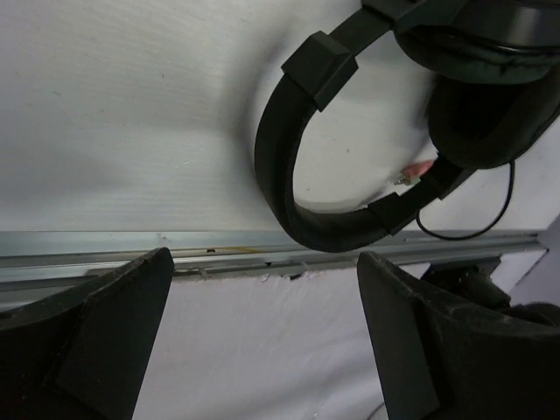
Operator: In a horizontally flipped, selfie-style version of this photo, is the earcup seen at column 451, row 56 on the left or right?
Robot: left
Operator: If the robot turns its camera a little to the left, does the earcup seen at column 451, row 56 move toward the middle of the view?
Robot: no
